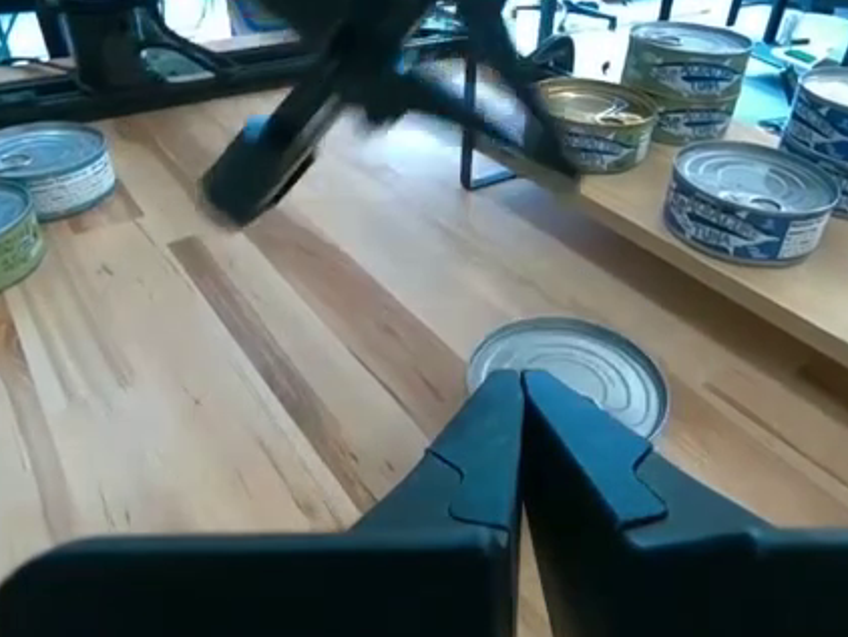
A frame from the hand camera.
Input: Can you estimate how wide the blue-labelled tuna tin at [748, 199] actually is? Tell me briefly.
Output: Close to 77 millimetres.
